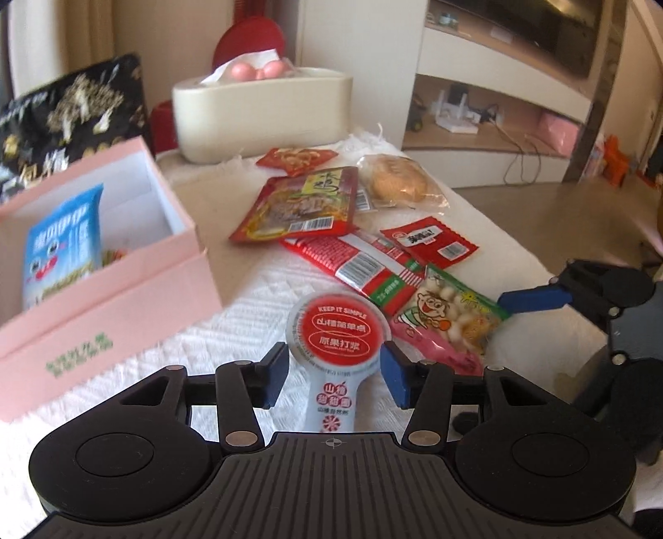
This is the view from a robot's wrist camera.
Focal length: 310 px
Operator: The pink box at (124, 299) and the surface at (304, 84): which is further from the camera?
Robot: Checking the pink box at (124, 299) against the surface at (304, 84), the farther from the camera turns out to be the surface at (304, 84).
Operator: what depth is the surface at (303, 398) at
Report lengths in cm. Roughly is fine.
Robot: The surface at (303, 398) appears at a camera distance of 16 cm.
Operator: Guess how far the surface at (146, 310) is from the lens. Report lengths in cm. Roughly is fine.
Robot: In this image, the depth of the surface at (146, 310) is roughly 15 cm.
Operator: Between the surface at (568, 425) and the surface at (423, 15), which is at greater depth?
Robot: Comparing how far the surface at (568, 425) and the surface at (423, 15) are from the camera, the farther is the surface at (423, 15).
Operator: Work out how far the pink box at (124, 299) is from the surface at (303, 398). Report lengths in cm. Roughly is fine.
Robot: The pink box at (124, 299) and the surface at (303, 398) sit about 11 cm from each other.
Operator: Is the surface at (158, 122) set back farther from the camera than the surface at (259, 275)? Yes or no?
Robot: Yes.
